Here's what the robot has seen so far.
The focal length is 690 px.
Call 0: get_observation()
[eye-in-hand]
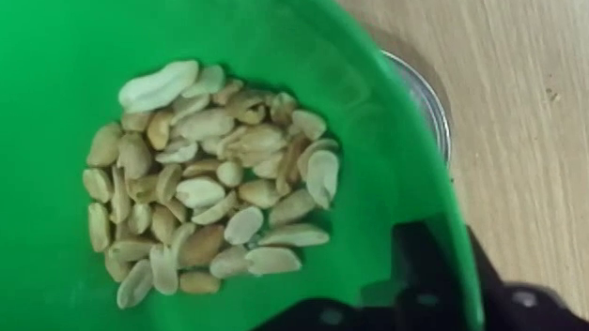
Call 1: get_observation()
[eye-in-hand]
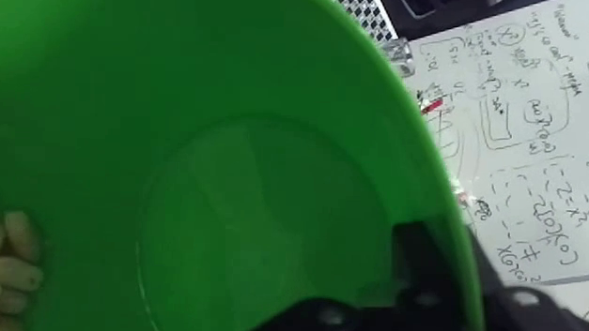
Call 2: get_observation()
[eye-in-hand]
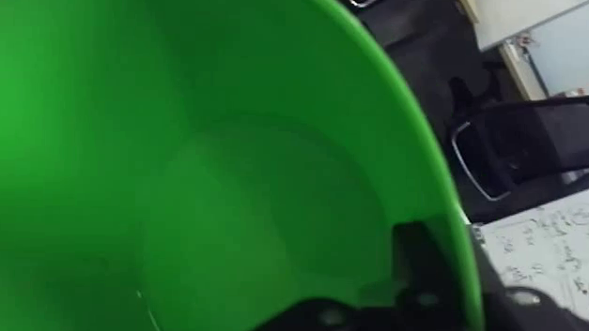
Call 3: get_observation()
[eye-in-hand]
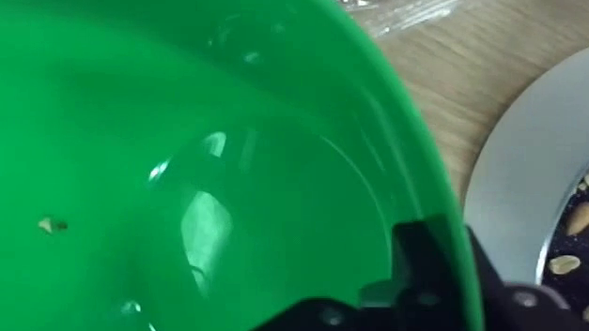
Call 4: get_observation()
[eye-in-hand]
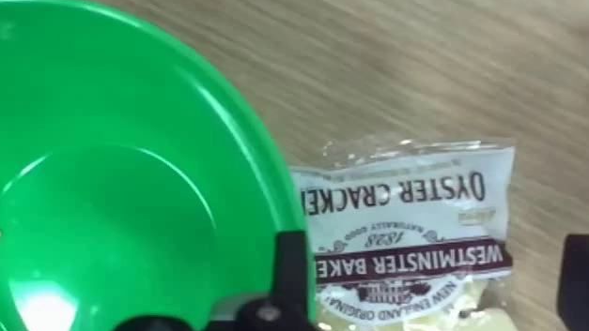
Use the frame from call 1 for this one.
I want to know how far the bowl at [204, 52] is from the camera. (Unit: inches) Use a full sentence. The z-distance from the camera to the bowl at [204, 52] is 7 inches.
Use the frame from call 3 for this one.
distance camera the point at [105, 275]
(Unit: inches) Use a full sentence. The z-distance from the camera to the point at [105, 275] is 9 inches.
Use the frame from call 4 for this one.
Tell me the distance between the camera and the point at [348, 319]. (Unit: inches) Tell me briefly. The point at [348, 319] is at a depth of 9 inches.
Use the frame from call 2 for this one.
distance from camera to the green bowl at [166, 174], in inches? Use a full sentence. The z-distance from the camera to the green bowl at [166, 174] is 9 inches.
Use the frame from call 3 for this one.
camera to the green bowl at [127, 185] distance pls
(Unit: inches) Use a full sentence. Along the camera's viewing axis, the green bowl at [127, 185] is 9 inches out.
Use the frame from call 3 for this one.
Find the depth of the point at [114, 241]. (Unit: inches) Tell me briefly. The point at [114, 241] is at a depth of 9 inches.
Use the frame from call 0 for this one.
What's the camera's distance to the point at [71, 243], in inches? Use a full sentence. The point at [71, 243] has a depth from the camera of 9 inches.
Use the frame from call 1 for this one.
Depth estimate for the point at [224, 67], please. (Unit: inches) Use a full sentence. The point at [224, 67] appears at a camera distance of 7 inches.
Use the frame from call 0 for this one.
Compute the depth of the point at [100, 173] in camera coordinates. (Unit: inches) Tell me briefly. The depth of the point at [100, 173] is 9 inches.
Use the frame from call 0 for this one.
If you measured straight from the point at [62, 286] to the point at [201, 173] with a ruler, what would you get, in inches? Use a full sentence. Measured point to point, the point at [62, 286] and the point at [201, 173] are 2 inches apart.
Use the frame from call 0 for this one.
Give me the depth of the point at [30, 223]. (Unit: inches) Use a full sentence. The camera sees the point at [30, 223] at a depth of 8 inches.
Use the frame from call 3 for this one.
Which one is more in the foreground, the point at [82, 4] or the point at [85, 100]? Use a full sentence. Comparing the point at [82, 4] and the point at [85, 100], the smaller distance from the camera belongs to the point at [82, 4].
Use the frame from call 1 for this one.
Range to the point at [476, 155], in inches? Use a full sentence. The z-distance from the camera to the point at [476, 155] is 65 inches.
